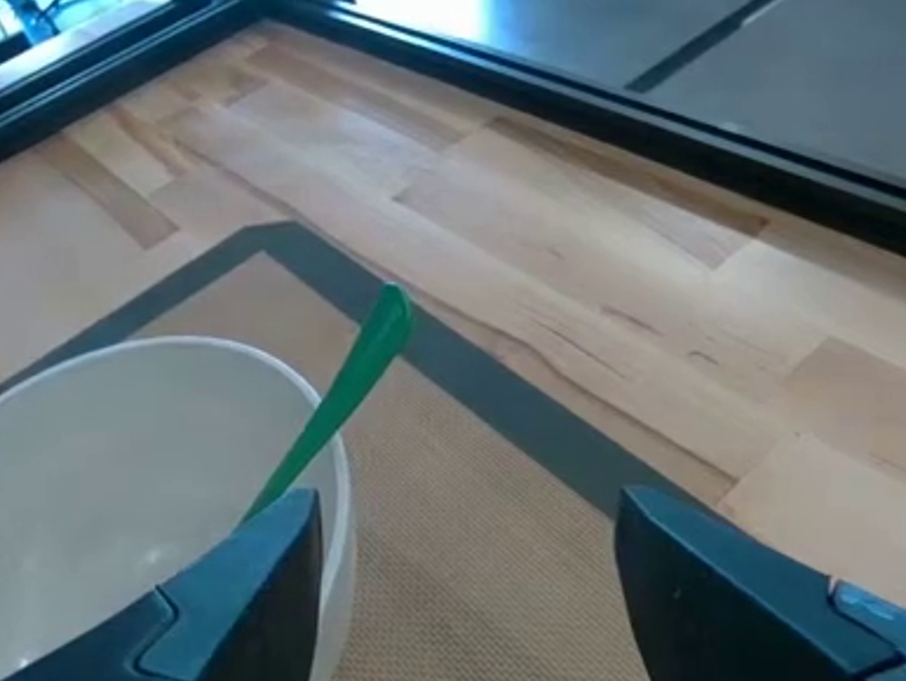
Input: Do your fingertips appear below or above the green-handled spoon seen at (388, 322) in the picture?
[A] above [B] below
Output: [B]
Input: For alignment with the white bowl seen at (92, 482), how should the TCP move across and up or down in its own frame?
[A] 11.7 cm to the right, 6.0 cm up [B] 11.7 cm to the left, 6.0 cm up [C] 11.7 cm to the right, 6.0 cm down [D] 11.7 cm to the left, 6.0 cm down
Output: [D]
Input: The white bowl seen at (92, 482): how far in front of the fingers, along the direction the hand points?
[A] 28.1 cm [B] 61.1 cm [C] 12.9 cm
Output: [C]
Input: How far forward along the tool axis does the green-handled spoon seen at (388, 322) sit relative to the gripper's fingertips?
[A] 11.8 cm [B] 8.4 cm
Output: [B]
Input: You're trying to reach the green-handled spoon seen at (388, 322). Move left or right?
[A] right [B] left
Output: [B]
